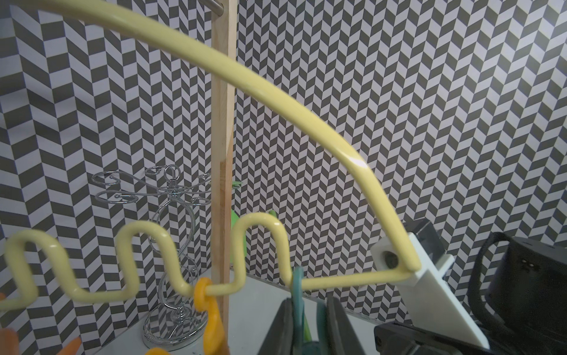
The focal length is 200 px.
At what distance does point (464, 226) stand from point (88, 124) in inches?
32.43

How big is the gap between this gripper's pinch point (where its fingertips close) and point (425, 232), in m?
0.108

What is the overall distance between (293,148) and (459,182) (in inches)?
16.93

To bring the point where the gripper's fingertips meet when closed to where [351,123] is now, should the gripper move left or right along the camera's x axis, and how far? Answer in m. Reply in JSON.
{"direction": "right", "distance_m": 0.139}

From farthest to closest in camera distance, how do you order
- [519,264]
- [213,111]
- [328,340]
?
[213,111]
[519,264]
[328,340]

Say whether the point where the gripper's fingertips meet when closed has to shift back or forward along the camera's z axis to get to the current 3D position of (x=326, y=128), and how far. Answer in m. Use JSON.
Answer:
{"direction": "back", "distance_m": 0.023}

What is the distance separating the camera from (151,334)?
1.421 ft

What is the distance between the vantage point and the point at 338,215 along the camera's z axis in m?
0.590

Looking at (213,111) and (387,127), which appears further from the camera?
(387,127)

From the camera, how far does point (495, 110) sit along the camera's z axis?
1.453 feet

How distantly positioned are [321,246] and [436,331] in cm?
48.0

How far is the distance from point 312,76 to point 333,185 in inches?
11.19

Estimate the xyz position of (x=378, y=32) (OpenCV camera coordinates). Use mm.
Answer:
(186, -350, 472)

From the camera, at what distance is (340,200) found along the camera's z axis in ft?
1.897

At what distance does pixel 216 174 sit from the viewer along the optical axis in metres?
0.242

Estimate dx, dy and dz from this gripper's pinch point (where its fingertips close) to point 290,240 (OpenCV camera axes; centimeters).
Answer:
(-3.2, 10.7, 55.7)

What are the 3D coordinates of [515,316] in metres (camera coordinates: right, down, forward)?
(0.168, 0.092, 0.153)

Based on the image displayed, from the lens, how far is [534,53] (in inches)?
16.00

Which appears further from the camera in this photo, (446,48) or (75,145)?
(446,48)

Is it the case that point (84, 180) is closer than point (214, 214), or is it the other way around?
point (214, 214)

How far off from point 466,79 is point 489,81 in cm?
4.4

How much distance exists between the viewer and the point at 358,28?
48.1 centimetres

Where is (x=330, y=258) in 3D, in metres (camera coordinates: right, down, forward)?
(0.096, 0.201, 0.625)

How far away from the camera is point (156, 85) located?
1.418 ft

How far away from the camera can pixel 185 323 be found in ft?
1.496

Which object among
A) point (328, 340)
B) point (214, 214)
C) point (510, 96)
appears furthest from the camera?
point (510, 96)

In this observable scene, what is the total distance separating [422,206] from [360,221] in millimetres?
164
